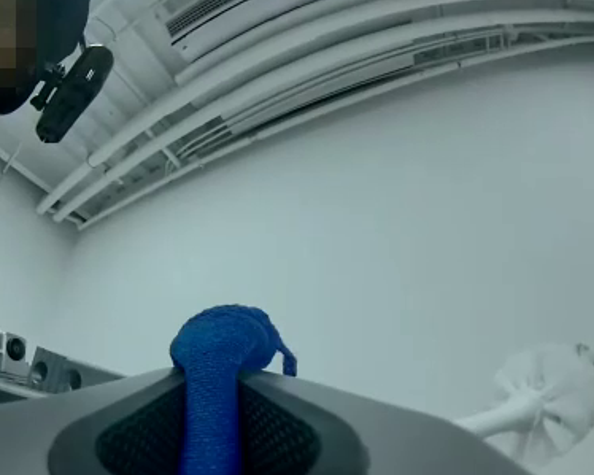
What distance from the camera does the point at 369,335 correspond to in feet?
2.50

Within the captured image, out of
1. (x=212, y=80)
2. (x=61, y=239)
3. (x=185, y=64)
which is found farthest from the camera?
(x=61, y=239)

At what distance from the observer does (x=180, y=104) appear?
1.17 m

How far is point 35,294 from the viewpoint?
1175 millimetres

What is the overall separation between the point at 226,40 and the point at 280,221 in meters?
1.06

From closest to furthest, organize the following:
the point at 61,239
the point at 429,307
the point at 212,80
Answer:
1. the point at 429,307
2. the point at 212,80
3. the point at 61,239

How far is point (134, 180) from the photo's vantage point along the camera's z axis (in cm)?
185.9

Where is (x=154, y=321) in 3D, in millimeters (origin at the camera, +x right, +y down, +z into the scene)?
(-676, 421, 986)

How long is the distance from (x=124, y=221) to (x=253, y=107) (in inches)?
51.11

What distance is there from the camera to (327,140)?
4.349ft

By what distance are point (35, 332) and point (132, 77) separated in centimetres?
216.2

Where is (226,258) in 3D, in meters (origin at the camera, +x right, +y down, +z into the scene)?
(-0.325, 0.096, 1.084)

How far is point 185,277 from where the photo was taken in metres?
1.09

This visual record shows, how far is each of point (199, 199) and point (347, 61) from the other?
47.50 inches

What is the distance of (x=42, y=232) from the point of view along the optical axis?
1.37 m

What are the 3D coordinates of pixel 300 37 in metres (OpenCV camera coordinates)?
(0.086, -0.996, 1.051)

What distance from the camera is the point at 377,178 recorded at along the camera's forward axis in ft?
3.59

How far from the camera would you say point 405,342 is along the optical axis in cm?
72.6

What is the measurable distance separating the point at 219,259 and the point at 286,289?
1.225 feet

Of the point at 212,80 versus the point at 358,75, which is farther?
the point at 358,75

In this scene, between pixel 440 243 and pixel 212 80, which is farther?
pixel 212 80

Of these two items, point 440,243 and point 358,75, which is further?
point 358,75

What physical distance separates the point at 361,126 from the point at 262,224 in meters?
0.78
